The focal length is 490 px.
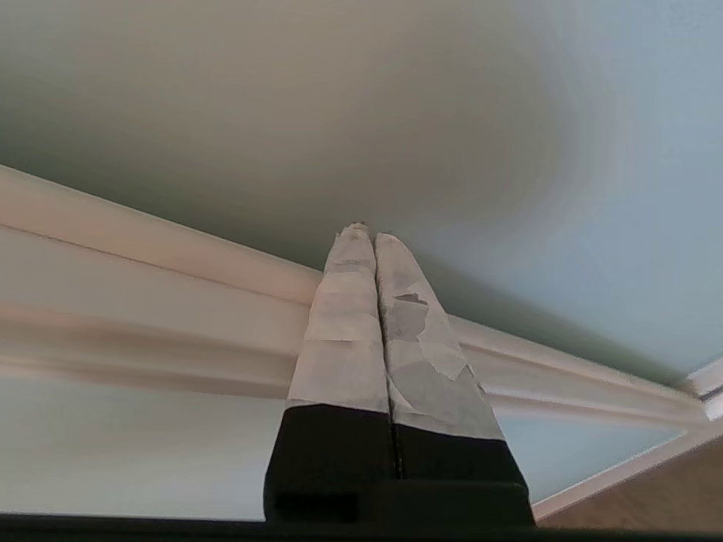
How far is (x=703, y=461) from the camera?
57.6 cm

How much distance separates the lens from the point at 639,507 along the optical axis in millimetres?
600

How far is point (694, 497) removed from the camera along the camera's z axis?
0.574 m

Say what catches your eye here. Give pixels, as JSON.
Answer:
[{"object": "cream frame strip", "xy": [65, 226]}]

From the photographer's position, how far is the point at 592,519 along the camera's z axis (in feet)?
2.012
